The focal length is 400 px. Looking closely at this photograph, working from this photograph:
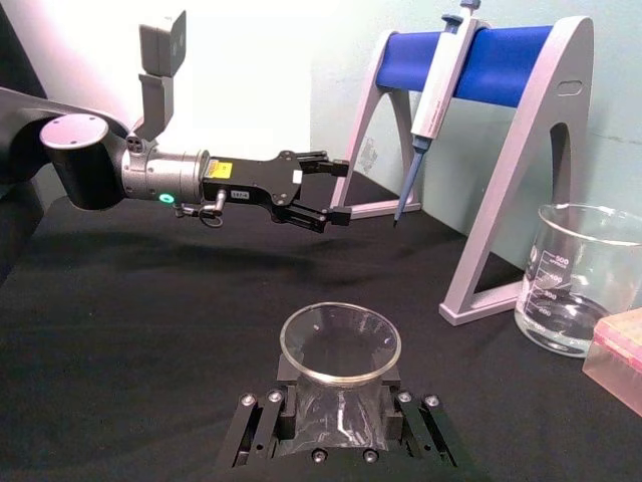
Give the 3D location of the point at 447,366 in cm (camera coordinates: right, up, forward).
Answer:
(11.2, -10.8, 34.0)

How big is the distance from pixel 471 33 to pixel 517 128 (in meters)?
0.119

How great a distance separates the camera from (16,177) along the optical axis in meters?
0.392

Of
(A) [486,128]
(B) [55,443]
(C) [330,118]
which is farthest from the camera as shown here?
(C) [330,118]

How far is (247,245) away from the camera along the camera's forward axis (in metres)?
0.542

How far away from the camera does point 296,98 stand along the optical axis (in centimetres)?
109.5

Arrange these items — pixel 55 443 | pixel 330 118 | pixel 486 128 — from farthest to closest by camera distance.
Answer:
pixel 330 118, pixel 486 128, pixel 55 443

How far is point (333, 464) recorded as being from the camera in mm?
98

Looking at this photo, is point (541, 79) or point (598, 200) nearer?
point (541, 79)

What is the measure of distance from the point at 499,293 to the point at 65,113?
1.596 feet

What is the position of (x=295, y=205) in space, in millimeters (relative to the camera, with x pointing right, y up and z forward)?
(-22, 34, 380)

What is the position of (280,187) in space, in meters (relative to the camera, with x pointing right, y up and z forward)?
(-0.038, 0.053, 0.388)

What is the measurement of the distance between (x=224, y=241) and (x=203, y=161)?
0.594ft

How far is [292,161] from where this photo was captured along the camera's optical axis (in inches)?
16.33

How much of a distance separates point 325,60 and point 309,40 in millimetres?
111

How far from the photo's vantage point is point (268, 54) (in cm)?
102.1

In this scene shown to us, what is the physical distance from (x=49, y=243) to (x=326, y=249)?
38.1 cm

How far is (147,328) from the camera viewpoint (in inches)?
14.86

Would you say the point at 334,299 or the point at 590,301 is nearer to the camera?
the point at 590,301

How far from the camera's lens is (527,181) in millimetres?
474

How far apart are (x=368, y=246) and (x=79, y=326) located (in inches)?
13.83

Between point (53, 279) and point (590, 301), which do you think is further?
point (53, 279)

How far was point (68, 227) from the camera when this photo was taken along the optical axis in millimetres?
586
